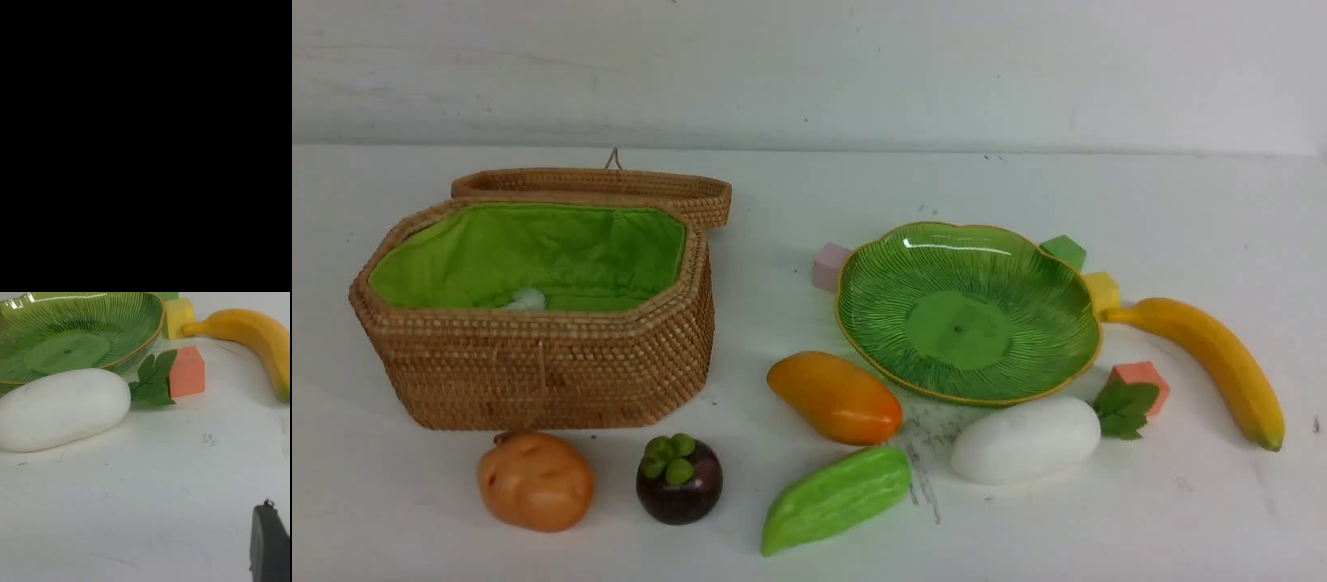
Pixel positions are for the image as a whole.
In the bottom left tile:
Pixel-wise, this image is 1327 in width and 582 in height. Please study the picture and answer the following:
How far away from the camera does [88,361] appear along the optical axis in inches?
17.31

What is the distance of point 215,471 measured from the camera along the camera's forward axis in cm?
28.8

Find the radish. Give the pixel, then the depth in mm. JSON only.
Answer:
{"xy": [58, 408], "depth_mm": 308}

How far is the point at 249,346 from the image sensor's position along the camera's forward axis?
40.6 centimetres

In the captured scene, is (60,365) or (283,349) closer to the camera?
(283,349)

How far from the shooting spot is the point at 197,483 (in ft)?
0.923

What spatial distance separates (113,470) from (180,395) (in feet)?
0.368

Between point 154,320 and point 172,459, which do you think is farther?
point 154,320

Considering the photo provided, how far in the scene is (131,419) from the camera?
0.350 meters

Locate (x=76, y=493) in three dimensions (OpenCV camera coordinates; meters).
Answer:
(-0.054, 0.044, 0.290)

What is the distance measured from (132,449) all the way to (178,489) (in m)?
0.062

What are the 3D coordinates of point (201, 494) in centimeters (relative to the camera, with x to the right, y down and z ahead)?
(4.2, 4.3, 27.3)

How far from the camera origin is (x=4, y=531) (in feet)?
0.893

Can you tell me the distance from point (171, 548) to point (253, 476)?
87 mm

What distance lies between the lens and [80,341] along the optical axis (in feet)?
1.563

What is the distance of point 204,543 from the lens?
24.2 cm

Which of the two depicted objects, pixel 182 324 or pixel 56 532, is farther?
pixel 182 324
